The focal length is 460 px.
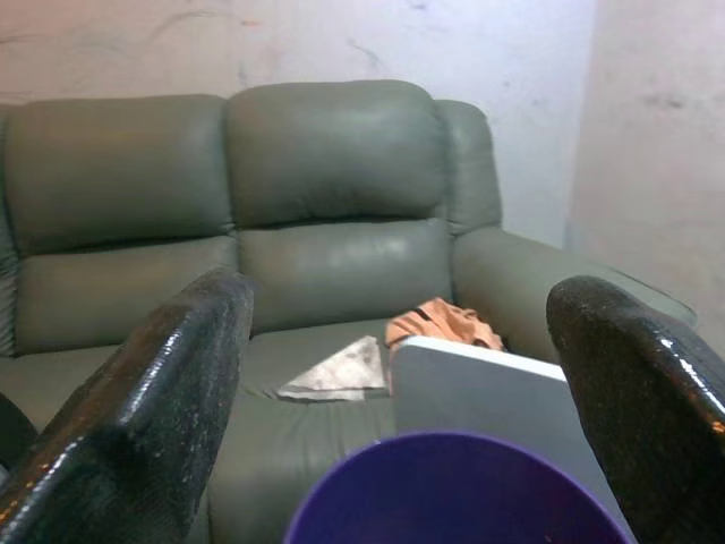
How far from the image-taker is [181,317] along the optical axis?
0.071 m

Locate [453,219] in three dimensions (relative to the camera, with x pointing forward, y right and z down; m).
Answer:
(1.157, 0.230, -0.118)

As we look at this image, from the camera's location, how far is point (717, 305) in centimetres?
99.0

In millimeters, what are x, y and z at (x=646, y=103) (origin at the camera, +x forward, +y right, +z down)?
(1159, 723, -413)

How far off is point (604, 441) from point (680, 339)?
0.024m

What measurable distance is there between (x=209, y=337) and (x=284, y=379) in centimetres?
83.0

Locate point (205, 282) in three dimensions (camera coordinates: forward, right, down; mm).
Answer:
(87, -30, 3)

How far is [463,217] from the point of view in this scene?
3.801ft

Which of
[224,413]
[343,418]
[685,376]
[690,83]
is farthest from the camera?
[690,83]

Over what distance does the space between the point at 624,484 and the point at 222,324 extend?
72 millimetres

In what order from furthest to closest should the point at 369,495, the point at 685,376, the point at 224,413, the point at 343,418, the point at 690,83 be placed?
the point at 690,83 → the point at 343,418 → the point at 369,495 → the point at 224,413 → the point at 685,376

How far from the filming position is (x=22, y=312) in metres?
1.002

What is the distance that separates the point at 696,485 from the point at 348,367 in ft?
2.771

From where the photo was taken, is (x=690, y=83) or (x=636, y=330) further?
(x=690, y=83)

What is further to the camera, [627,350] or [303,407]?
[303,407]

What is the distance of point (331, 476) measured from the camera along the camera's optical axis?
0.433 m

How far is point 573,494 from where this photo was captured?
0.406 meters

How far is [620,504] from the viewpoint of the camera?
3.01 inches

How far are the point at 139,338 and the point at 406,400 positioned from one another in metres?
0.559

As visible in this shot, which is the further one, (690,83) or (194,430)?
(690,83)

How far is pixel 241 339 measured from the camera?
0.306 ft

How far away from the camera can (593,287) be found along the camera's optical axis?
9.1cm

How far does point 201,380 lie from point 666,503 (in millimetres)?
70
